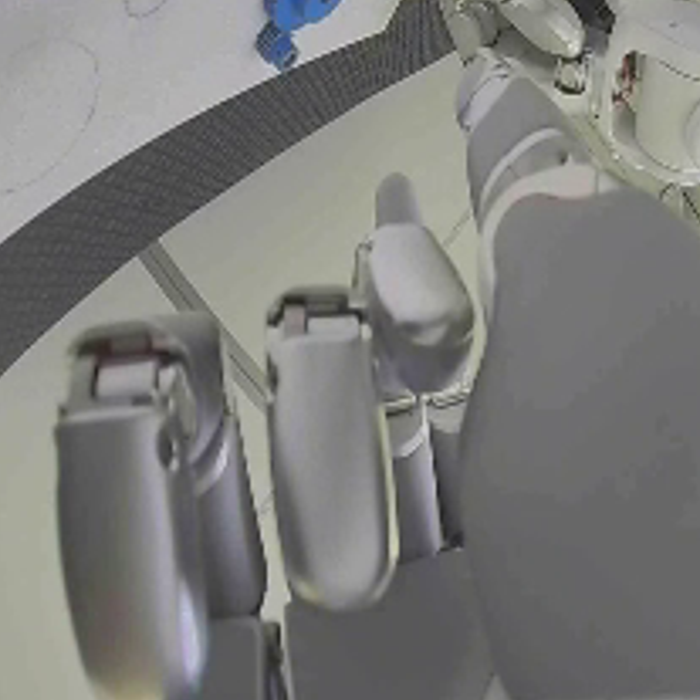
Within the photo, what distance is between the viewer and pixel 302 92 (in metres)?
0.39

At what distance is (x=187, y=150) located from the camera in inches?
12.09

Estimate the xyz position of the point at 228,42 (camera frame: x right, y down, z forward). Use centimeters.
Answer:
(-7.9, -13.6, 24.5)

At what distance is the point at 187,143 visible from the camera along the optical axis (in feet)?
0.98

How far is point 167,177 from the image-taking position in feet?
1.02

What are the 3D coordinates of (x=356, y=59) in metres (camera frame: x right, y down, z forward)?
(-0.005, -0.221, 0.412)

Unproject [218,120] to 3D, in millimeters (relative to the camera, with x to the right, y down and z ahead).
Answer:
(-99, -123, 310)

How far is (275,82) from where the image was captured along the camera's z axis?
13.10 inches

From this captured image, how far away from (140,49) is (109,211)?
0.11 metres

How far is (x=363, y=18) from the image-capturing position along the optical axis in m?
0.35

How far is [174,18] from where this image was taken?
0.20 m

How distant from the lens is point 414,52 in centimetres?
51.9

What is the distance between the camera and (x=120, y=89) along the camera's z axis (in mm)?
205
